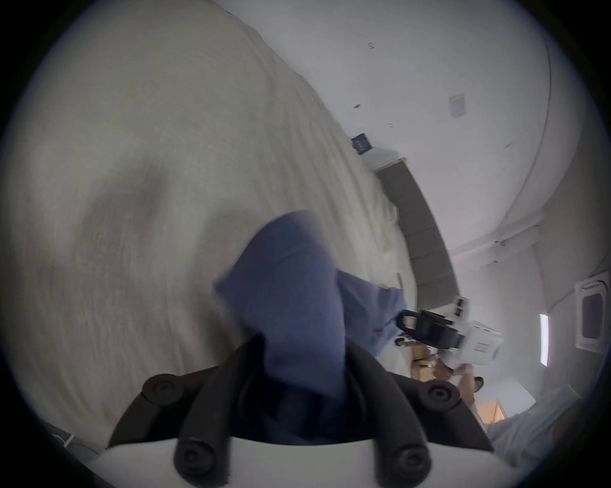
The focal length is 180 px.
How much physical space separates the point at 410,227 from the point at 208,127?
3.985 feet

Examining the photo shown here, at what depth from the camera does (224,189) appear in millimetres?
119

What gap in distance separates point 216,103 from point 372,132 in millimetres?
1321

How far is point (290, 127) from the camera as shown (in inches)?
9.99

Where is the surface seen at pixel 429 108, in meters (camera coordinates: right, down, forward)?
(0.896, -0.993, 0.850)

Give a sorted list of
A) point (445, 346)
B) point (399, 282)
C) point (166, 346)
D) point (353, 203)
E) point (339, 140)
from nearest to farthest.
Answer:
point (166, 346) → point (445, 346) → point (353, 203) → point (339, 140) → point (399, 282)

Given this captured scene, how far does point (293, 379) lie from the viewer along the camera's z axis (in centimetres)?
6.7

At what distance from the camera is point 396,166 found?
4.126ft

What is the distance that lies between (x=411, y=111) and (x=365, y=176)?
0.81 meters

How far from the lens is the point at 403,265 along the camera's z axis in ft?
2.77

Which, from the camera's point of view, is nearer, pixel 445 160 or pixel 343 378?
pixel 343 378

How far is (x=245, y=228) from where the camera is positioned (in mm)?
125

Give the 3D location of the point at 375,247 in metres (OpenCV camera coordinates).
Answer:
(0.181, 0.008, 0.452)

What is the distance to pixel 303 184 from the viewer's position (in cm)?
22.4

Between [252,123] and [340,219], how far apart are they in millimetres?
198

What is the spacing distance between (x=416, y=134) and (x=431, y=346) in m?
1.52

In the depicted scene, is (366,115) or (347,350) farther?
(366,115)

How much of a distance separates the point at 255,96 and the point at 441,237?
118.1cm

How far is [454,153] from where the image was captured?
1.20 metres

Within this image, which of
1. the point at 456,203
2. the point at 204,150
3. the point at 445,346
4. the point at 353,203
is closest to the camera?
the point at 204,150

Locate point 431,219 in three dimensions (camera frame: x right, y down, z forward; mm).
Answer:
(822, -163, 987)

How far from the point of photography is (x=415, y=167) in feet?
4.63

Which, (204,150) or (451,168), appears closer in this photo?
(204,150)
